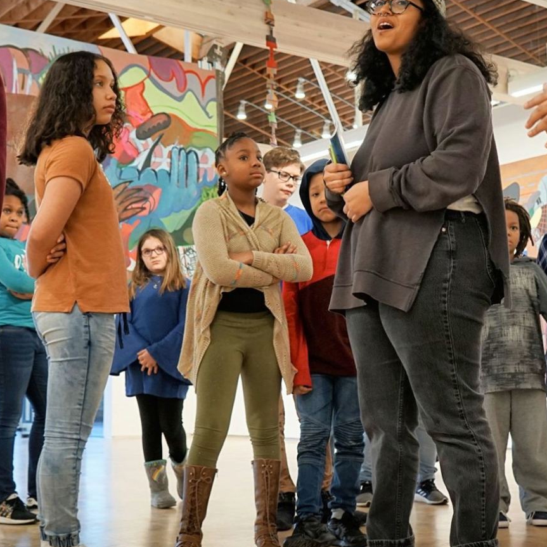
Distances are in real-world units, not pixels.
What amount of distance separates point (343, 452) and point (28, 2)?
6.76m

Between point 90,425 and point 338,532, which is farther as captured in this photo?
point 338,532

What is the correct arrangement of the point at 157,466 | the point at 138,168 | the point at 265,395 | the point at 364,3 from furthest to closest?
the point at 364,3 → the point at 138,168 → the point at 157,466 → the point at 265,395

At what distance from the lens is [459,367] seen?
2042mm

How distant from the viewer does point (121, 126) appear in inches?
109

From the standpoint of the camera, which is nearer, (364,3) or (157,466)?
(157,466)

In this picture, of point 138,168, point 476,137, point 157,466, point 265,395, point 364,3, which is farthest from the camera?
point 364,3

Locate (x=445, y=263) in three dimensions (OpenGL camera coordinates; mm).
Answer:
(412, 23, -2053)

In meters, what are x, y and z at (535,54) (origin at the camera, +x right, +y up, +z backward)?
(2.91, 2.44, -9.56)

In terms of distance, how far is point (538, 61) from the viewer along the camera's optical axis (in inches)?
380

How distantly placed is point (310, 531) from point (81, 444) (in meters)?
0.88

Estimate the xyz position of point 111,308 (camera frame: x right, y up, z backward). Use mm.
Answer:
(-452, -99, -2397)

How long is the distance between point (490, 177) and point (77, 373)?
1.22m

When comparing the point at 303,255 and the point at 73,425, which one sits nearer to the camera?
the point at 73,425

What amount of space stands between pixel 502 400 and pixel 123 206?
314 centimetres

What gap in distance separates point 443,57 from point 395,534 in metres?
1.22

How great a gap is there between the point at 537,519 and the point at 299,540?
119cm

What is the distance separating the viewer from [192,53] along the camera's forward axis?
996 cm

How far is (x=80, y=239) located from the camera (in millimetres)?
2425

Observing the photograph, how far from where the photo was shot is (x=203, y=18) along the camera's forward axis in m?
7.06

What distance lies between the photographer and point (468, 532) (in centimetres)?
202

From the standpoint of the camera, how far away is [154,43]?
10504 mm

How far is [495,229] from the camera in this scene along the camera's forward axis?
213 cm
